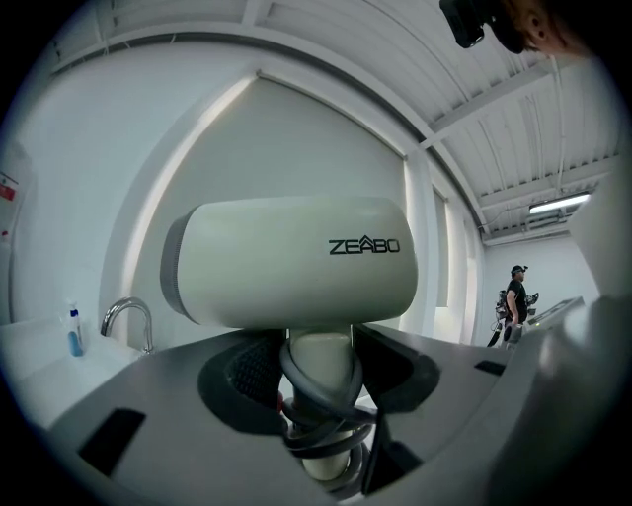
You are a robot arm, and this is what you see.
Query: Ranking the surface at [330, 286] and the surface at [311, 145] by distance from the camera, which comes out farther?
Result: The surface at [311, 145]
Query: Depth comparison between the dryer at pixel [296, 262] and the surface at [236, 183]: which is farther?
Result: The surface at [236, 183]
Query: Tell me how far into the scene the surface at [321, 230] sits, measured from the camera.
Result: Around 63 mm
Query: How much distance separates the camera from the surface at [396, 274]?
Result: Around 63 mm
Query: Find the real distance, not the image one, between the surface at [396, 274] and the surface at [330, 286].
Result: Around 31 mm
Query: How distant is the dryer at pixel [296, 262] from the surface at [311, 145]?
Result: Around 961 mm
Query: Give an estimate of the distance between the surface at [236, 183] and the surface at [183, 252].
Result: Around 657 mm
